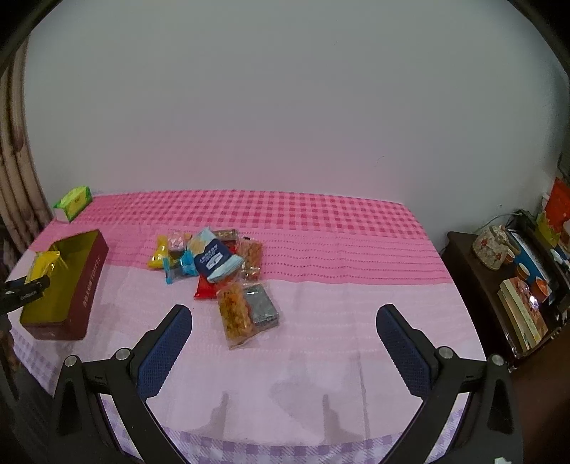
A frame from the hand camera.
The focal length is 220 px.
1. How much is the width of the blue cracker packet at 214,261?
A: 3cm
B: 6cm
B
2. The blue cracker packet at 214,261 is how far from the camera?
A: 56cm
B: 32cm
B
3. camera to the pink checked cloth distance pls
A: 47cm
B: 22cm
C: 10cm
D: 5cm
B
